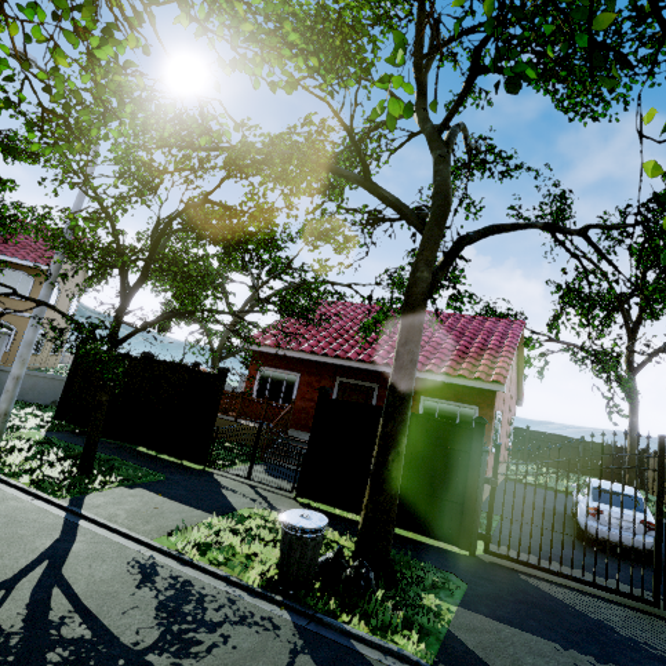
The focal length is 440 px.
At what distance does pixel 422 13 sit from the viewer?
9269 mm

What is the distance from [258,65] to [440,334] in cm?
1480

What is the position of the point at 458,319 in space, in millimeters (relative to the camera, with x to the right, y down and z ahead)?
(5874, -712, 19941)

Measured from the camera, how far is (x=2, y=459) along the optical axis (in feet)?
33.4

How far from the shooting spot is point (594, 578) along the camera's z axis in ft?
26.8

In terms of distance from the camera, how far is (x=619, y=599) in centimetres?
807

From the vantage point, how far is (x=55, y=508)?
8.28 metres

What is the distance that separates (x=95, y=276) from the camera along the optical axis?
430 inches

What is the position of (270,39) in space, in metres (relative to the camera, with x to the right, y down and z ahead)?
(-0.62, -3.02, 4.31)

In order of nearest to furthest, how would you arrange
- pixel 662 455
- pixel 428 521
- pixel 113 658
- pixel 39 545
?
pixel 113 658
pixel 39 545
pixel 662 455
pixel 428 521

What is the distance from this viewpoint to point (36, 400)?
18.5m

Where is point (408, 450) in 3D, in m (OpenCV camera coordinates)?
(1.74, 2.54, 9.96)

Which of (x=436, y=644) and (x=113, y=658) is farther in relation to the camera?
(x=436, y=644)

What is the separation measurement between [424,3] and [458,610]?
38.4ft

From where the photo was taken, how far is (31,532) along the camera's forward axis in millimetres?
7082

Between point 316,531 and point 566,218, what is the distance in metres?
18.7

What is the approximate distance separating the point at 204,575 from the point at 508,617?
441cm

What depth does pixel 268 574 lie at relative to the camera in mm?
7001

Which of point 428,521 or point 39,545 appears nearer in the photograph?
point 39,545

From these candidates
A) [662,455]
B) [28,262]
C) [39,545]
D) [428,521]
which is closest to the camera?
[39,545]

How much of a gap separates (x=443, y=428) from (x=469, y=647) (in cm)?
437

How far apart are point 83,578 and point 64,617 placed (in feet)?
2.94

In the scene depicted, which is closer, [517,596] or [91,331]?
[517,596]
